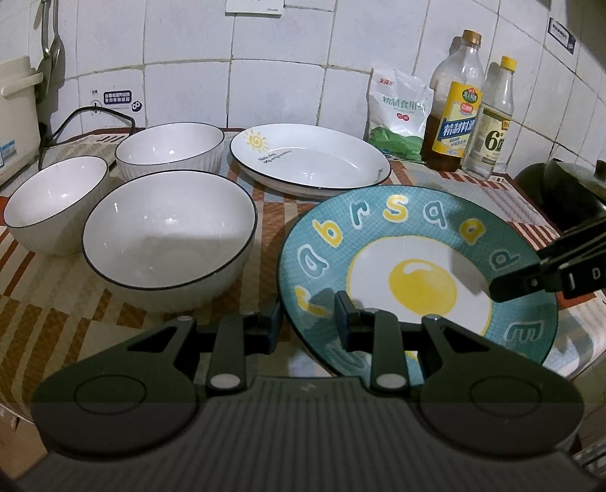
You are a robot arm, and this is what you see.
Of the spot at pixel (437, 358) and the spot at pixel (223, 216), the camera is closer to the spot at pixel (437, 358).
Relative to the camera, the spot at pixel (395, 302) sits at a depth of 18 cm.
For the spot at pixel (113, 232) versus the spot at pixel (274, 95), the deeper object is the spot at pixel (274, 95).
The spot at pixel (285, 169) sits 35 cm from the camera.
